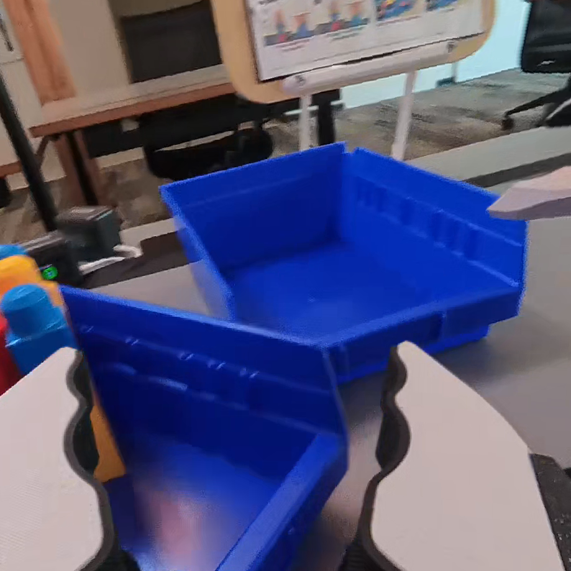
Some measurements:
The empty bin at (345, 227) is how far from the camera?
60.9 cm
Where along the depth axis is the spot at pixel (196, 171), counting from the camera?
219.0 cm
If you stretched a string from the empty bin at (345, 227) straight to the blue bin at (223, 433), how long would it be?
35.9 cm
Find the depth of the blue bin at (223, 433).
30.1 cm
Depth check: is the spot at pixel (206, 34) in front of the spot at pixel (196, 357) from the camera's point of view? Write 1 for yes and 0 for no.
0
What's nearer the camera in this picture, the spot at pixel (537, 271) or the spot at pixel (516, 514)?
the spot at pixel (516, 514)
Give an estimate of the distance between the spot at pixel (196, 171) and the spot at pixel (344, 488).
203.5 cm
